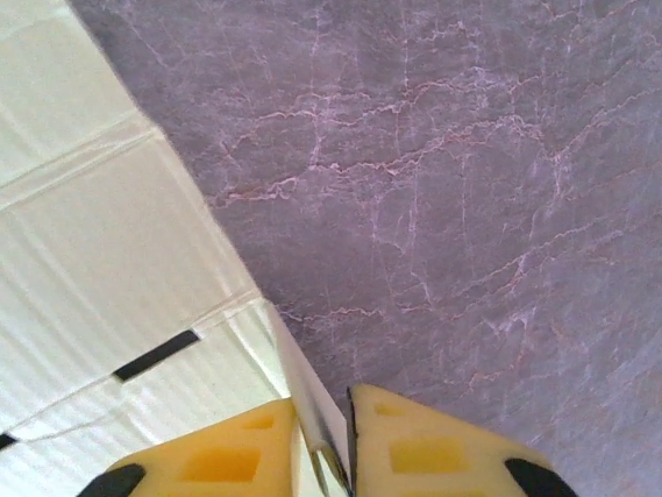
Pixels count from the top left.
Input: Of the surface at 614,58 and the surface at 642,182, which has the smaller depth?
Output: Should be the surface at 614,58.
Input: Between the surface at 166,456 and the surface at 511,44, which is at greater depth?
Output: It's the surface at 511,44.
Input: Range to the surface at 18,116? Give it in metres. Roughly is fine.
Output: The depth is 0.09 m.
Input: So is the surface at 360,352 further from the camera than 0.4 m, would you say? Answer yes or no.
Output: No
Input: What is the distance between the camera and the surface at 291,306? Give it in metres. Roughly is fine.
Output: About 0.15 m.
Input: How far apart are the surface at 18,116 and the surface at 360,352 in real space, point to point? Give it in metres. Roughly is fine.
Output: Somewhere around 0.13 m.
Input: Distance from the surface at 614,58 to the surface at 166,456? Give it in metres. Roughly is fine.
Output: Somewhere around 0.22 m.
